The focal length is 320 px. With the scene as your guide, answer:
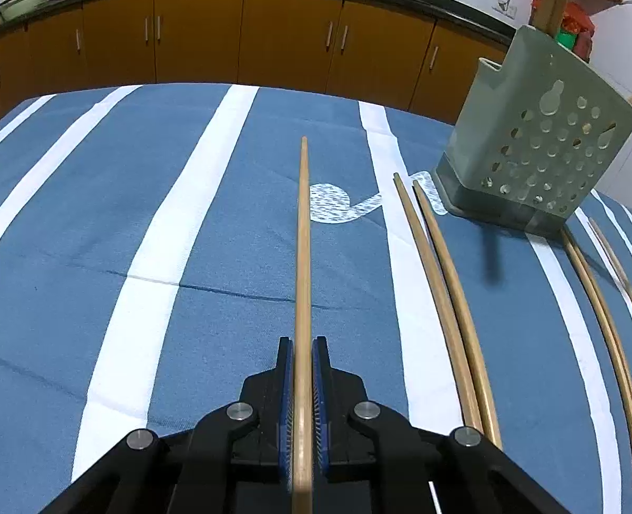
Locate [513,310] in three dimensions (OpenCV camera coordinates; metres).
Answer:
(0.122, 0.032, 0.171)

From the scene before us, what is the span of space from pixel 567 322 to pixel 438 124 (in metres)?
0.254

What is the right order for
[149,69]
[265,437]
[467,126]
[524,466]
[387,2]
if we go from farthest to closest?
[149,69]
[387,2]
[467,126]
[524,466]
[265,437]

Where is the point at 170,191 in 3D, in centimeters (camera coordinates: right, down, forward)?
(-8.9, -4.1, 18.3)

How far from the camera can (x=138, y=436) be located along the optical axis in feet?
0.191

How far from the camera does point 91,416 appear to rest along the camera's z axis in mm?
94

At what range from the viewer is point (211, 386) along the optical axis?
0.116 metres

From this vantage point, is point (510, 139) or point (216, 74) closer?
point (510, 139)

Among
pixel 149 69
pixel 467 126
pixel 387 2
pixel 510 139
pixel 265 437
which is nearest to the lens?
pixel 265 437

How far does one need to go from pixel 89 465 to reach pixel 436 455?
12.0 centimetres

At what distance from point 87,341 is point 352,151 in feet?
0.733

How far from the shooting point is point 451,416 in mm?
124

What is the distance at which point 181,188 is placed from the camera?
18.6 cm

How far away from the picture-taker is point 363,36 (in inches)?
42.94

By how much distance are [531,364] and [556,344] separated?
3.3 centimetres

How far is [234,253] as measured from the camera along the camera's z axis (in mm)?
162

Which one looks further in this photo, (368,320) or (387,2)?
(387,2)

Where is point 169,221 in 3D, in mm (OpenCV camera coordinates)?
(-82, -20, 167)

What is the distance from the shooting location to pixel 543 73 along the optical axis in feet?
0.431

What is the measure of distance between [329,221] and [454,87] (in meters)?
1.429

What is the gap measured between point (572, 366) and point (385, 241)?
0.152 m

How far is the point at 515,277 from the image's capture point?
0.192 m

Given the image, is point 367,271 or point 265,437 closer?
point 265,437
